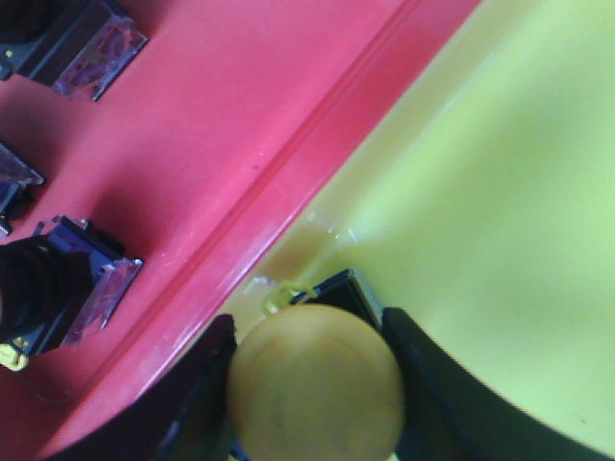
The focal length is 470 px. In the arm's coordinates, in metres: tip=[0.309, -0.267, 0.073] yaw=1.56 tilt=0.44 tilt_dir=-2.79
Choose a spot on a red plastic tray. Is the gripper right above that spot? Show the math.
Red plastic tray: at (246, 101)
Where the gripper would land: (316, 349)
Offset right in the picture ≈ -0.032 m
Offset up in the picture ≈ 0.078 m
Picture right, in the arm's axes = (cos(yaw), sin(yaw)) = (cos(1.56), sin(1.56)) = (0.011, 1.000)
Picture up, in the arm's axes = (-sin(yaw), cos(yaw)) = (-1.000, 0.011)
Move = offset right × picture right + offset up × picture up = -0.032 × (0.011, 1.000) + 0.078 × (-1.000, 0.011) = (-0.078, -0.031) m
Target = tip + move = (0.309, -0.267) + (-0.078, -0.031) = (0.231, -0.298) m
Distance to move = √((-0.078)² + (-0.031)²) = 0.084 m
Lined up (within 0.02 m)? 0.084 ≥ 0.02, so no
